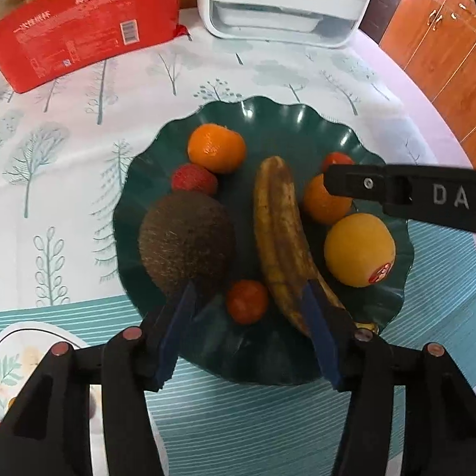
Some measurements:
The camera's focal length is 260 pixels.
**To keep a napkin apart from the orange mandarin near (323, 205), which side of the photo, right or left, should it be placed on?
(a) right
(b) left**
b

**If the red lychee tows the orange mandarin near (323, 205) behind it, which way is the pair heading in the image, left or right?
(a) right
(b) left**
b

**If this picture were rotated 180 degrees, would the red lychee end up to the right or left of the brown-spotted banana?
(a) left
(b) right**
b

